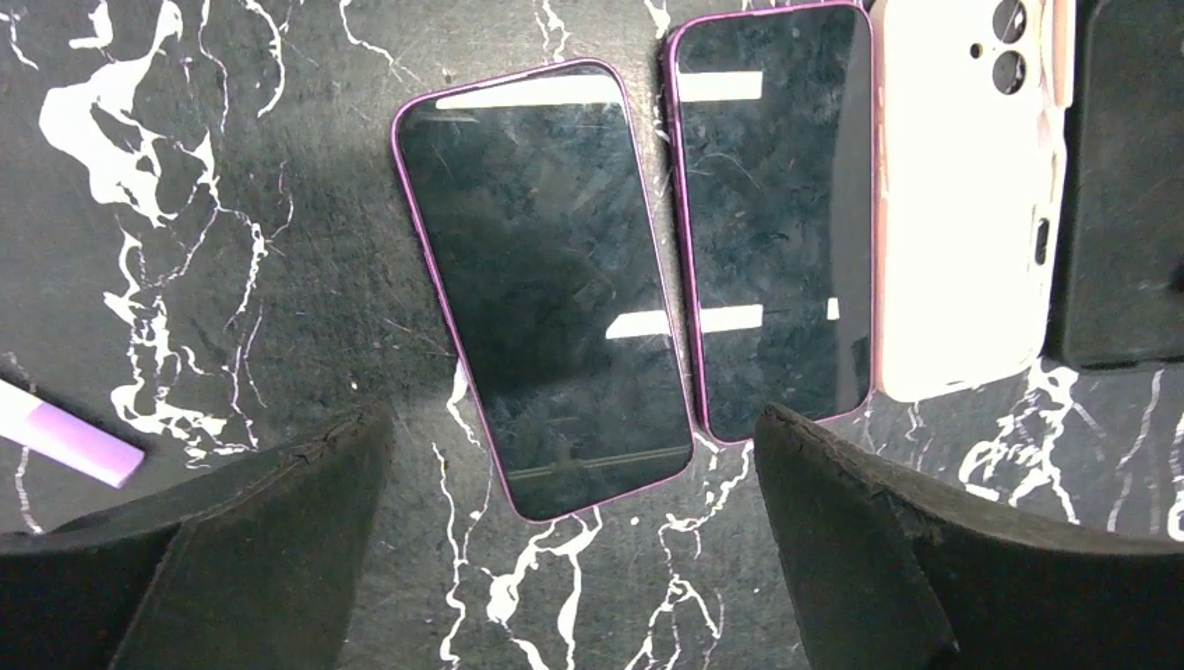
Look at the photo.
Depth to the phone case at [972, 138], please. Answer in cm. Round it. The depth is 22 cm.
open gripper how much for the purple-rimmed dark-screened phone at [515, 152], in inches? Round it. My estimate is 3 in.
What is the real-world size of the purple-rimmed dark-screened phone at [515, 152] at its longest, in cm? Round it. I'd put the purple-rimmed dark-screened phone at [515, 152] at 14 cm.
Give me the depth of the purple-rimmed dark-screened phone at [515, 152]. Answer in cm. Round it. Around 18 cm.
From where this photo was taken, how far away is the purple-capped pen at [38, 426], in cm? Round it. Depth: 17 cm.
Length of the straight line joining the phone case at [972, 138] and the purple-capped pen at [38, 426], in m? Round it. I'd say 0.32 m.
